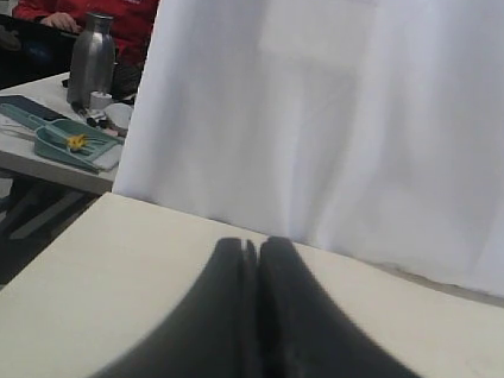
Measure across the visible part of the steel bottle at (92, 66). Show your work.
Physical size ≈ 16.1 cm
Edges: (87, 106), (99, 13)
Apparent size = sqrt((99 - 87)^2 + (106 - 13)^2) = 94 px
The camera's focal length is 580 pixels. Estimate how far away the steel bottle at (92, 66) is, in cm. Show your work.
Distance from the camera = focal length * physical size / apparent size = 580 * 16.1 / 94 = 99.3 cm
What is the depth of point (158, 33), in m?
0.628
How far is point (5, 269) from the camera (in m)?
0.554
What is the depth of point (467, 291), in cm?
67.1
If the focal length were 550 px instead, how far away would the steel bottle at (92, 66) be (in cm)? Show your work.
Distance from the camera = focal length * physical size / apparent size = 550 * 16.1 / 94 = 94.2 cm
